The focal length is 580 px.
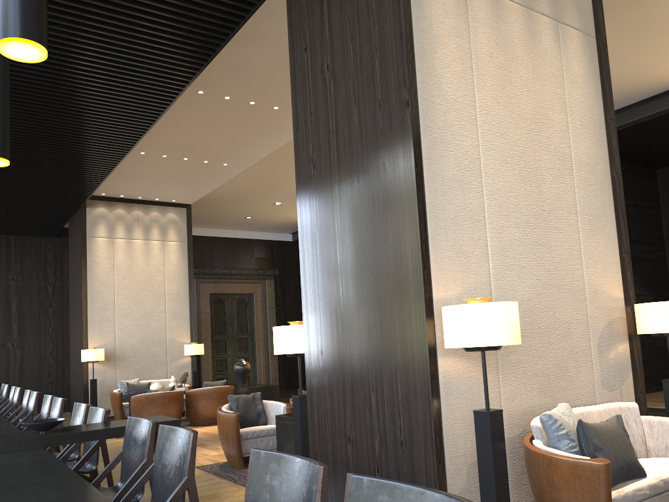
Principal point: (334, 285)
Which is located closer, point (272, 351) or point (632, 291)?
point (632, 291)

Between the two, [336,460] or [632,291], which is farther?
[632,291]

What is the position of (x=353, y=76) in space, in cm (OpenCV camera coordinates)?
(12, -131, 364)

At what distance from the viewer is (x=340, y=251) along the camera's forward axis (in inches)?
147

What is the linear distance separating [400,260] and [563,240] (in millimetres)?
1349

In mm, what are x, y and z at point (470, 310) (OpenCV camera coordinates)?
(650, 122, 2758)

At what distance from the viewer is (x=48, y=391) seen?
1272 cm

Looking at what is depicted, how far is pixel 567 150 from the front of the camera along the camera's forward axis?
4.05m

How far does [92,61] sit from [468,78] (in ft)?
12.4

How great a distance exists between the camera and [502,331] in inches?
108

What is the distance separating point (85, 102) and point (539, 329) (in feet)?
17.5

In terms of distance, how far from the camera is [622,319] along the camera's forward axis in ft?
13.8

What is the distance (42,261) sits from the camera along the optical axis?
42.5ft

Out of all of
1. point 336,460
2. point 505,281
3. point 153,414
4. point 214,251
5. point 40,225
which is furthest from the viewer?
point 214,251

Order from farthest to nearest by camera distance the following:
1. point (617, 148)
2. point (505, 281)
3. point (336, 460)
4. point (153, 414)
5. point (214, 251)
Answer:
point (214, 251)
point (153, 414)
point (617, 148)
point (336, 460)
point (505, 281)

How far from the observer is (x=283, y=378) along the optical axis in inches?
630

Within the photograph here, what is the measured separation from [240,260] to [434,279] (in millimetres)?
12912

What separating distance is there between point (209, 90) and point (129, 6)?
2073 mm

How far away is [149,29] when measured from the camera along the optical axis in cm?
498

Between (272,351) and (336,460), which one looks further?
(272,351)

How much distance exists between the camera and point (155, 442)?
3773 millimetres

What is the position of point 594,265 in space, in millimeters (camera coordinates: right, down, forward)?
(1834, -138, 4073)

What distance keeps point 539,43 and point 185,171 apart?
6919 millimetres
